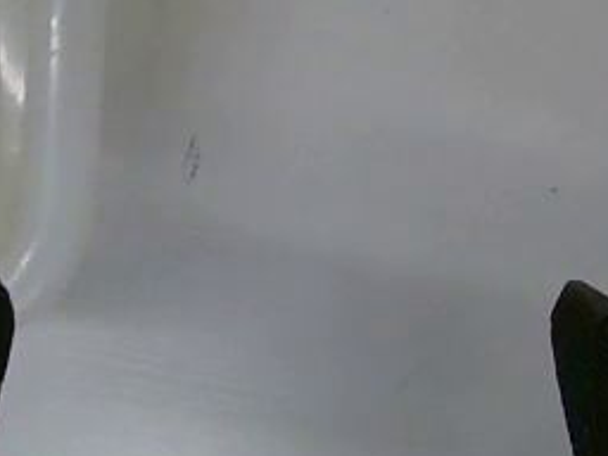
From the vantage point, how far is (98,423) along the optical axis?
0.368 metres

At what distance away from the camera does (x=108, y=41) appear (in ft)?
1.149

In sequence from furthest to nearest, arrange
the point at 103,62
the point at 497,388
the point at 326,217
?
the point at 497,388 > the point at 326,217 > the point at 103,62

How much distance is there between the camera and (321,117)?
37.7cm

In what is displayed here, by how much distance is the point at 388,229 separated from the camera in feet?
1.282

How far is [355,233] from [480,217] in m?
0.058

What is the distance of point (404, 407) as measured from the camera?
40.3 centimetres

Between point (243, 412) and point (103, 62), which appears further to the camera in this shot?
point (243, 412)

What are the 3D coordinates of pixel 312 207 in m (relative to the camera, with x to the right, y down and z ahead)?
(0.003, -0.009, 0.381)

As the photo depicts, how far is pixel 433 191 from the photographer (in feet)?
1.294

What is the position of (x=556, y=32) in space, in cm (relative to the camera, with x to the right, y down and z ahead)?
(11.0, -8.5, 40.1)

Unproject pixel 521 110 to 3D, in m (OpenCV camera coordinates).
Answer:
(0.094, -0.051, 0.401)

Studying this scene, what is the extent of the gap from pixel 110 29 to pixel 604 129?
8.62 inches

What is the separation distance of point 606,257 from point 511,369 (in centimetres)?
6.7

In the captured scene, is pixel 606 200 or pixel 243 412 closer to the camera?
pixel 243 412

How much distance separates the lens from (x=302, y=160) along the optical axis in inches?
14.84

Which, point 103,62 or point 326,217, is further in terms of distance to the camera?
point 326,217

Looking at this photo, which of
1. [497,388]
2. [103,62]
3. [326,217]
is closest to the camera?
[103,62]

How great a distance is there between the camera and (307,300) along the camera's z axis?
1.264ft

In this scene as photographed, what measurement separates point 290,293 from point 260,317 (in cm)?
1.6

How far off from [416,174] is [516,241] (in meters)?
0.056

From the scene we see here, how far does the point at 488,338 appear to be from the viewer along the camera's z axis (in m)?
0.410

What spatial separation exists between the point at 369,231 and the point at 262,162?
2.13 inches
